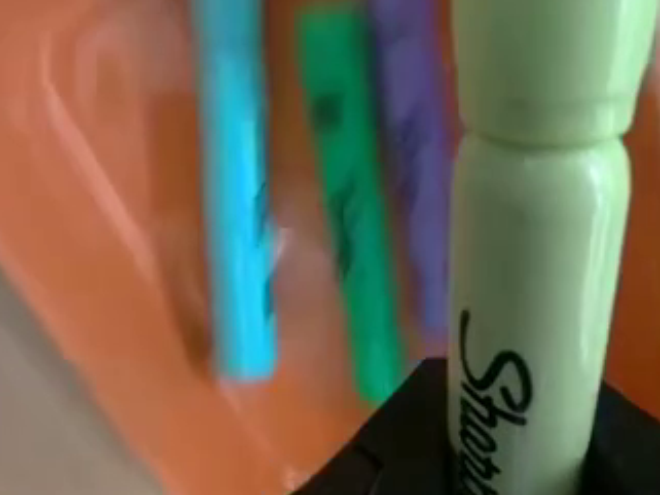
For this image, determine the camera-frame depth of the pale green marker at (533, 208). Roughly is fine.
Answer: around 6 centimeters
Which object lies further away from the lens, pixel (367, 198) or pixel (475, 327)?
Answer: pixel (367, 198)
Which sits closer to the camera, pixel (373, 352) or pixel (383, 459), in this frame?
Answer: pixel (383, 459)
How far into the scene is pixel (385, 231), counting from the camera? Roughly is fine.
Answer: around 19 centimeters
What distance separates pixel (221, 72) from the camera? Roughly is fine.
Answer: around 18 centimeters
